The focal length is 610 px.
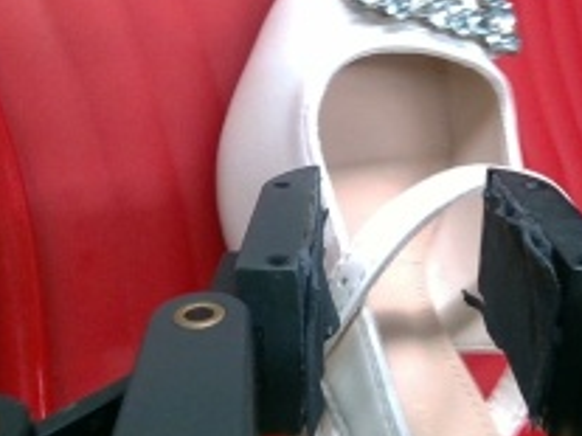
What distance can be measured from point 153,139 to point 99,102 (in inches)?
0.62

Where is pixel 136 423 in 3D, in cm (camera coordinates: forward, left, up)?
(5.8, 1.4, -1.9)

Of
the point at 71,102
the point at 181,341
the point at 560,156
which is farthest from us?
the point at 560,156

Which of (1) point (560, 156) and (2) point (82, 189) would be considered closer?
(2) point (82, 189)

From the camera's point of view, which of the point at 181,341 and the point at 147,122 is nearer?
the point at 181,341

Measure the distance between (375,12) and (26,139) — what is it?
3.67 inches

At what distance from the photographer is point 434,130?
19.2 cm

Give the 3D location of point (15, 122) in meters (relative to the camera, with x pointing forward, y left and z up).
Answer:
(0.145, 0.063, 0.022)

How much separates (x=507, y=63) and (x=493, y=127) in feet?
0.198

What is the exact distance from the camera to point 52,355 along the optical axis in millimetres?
148

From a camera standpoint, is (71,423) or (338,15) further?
(338,15)

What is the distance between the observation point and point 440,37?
169mm

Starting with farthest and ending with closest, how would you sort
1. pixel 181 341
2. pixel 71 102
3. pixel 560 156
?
pixel 560 156, pixel 71 102, pixel 181 341

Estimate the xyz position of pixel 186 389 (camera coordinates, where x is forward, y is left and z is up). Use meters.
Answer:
(0.062, 0.010, -0.017)

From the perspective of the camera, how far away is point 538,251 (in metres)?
0.084

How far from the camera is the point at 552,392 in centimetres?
8.1

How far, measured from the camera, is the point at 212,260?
0.169m

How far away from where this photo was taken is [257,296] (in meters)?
0.079

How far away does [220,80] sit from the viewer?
172mm

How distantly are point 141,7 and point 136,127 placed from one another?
32mm

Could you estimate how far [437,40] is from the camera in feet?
0.550

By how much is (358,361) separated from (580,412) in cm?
3.6
